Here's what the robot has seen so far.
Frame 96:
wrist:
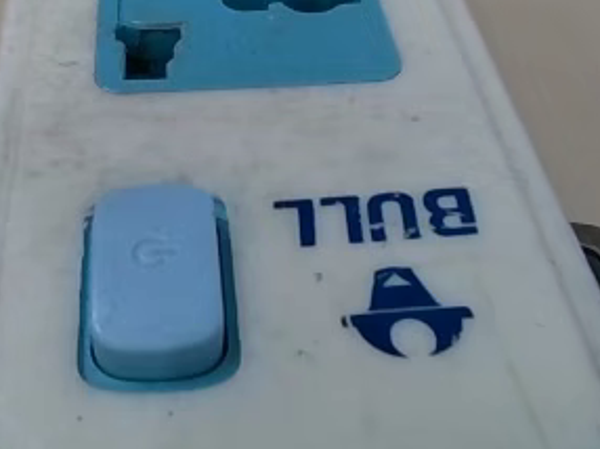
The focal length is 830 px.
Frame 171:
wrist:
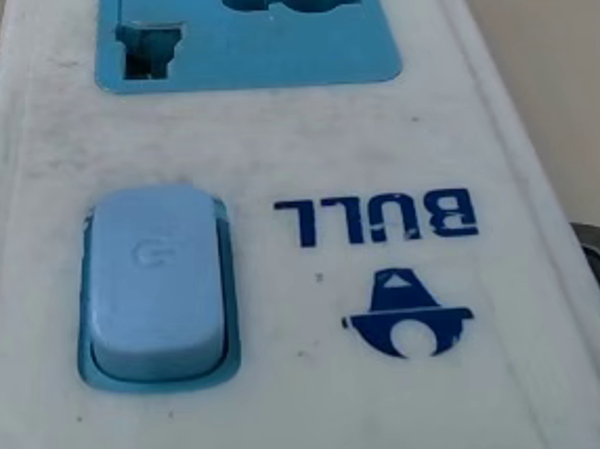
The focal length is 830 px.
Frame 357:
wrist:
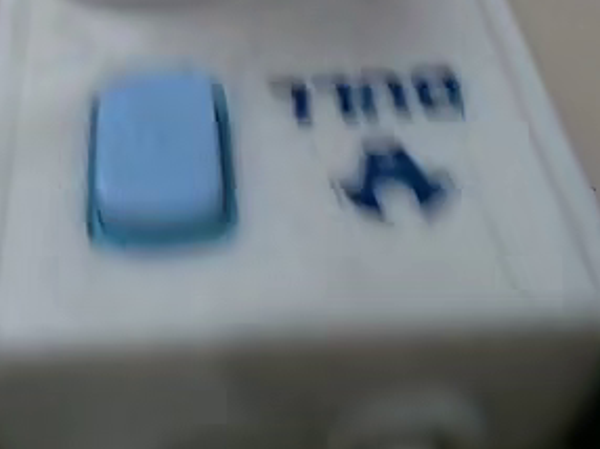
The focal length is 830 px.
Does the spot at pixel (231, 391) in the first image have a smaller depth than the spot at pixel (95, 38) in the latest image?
yes
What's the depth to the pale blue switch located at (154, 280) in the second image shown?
2.6 inches
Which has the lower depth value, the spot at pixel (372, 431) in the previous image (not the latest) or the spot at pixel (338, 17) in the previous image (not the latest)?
the spot at pixel (372, 431) in the previous image (not the latest)
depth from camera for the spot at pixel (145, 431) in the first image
2.4 inches
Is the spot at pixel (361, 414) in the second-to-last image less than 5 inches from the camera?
yes
